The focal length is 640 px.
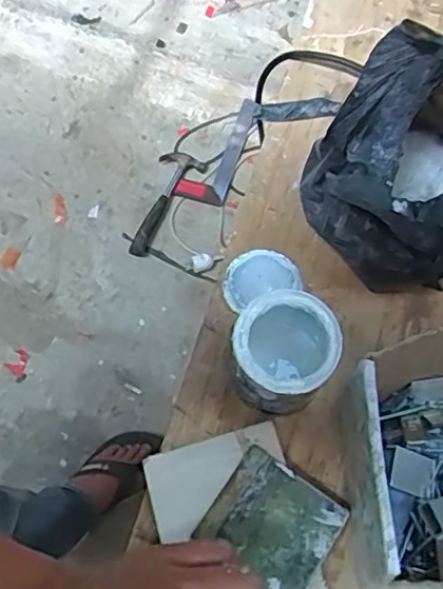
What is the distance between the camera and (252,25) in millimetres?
1580

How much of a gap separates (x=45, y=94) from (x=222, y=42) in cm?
44.9

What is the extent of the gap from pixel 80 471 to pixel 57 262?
17.09 inches

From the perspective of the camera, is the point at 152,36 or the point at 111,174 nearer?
the point at 111,174

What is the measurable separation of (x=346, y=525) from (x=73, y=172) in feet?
3.833

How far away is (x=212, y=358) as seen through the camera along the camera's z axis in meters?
0.492

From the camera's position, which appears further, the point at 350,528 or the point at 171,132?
the point at 171,132

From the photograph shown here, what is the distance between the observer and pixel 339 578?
1.436 ft

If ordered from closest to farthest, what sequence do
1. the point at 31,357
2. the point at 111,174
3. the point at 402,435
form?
the point at 402,435, the point at 31,357, the point at 111,174

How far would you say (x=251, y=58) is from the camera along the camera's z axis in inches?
60.43

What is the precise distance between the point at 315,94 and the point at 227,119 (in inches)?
35.97

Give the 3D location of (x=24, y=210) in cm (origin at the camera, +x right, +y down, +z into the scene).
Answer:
(-42.1, -18.2, 138.4)

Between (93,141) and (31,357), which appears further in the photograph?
(93,141)

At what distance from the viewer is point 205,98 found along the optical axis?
60.15 inches

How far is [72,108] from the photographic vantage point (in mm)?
1514

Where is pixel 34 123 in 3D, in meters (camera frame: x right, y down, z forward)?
(-0.436, -0.400, 1.496)

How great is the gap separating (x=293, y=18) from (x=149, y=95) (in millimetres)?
421

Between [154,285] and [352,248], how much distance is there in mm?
869

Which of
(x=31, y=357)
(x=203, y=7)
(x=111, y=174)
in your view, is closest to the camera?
(x=31, y=357)

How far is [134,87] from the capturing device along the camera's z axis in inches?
61.37

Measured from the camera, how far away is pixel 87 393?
4.115 ft

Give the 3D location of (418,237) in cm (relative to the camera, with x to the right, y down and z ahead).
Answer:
(12.3, -3.6, 38.9)

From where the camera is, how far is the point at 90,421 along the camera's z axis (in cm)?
123.1
